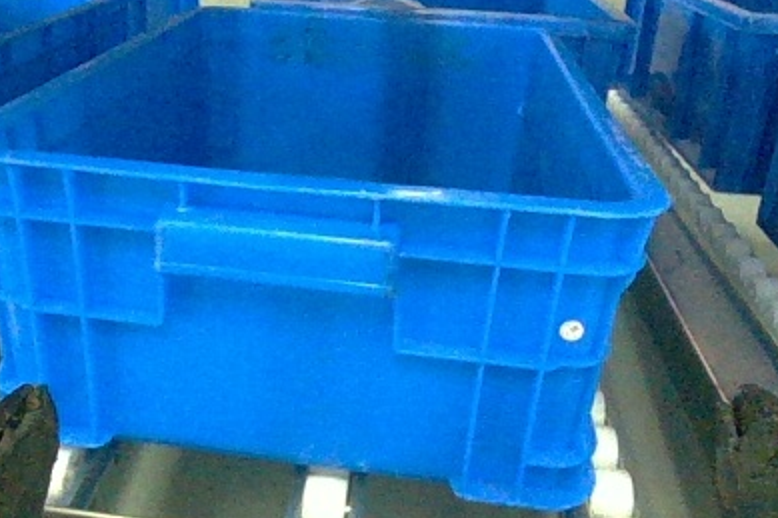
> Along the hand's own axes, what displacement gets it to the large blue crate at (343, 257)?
0.005m to the right, 0.101m down and 0.202m forward
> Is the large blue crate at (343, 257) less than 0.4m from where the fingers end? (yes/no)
Yes
